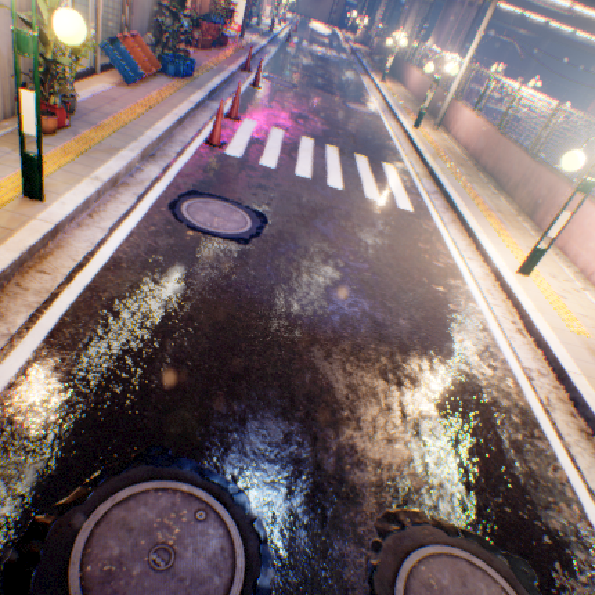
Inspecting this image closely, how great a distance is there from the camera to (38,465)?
2.77 metres

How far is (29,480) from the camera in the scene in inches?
105

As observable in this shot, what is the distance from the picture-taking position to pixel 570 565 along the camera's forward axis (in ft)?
11.5

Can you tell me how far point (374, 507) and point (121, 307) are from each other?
2.95 meters

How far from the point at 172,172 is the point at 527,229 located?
25.5ft

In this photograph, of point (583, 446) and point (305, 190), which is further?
point (305, 190)

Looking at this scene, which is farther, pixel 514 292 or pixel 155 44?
pixel 155 44

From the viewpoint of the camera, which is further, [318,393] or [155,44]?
[155,44]

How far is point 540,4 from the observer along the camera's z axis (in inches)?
1548

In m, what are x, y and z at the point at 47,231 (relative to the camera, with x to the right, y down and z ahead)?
(-2.67, -0.69, 4.60)

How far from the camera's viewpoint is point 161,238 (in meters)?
5.61

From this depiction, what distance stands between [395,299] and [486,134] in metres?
10.6

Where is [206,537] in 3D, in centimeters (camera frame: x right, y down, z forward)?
(-59, 157, 275)

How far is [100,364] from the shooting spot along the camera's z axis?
11.9 ft

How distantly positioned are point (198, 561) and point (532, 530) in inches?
109

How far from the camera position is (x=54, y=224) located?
4.74 m

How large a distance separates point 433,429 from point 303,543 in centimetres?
190

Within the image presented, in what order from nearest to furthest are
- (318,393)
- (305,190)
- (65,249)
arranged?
(318,393) → (65,249) → (305,190)

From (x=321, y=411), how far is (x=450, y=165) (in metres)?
11.3

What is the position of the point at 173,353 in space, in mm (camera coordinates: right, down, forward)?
(-1157, 529, 4016)

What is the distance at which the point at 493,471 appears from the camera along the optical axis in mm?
4081

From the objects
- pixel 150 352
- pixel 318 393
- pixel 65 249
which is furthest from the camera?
pixel 65 249

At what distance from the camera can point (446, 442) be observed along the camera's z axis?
4201 millimetres
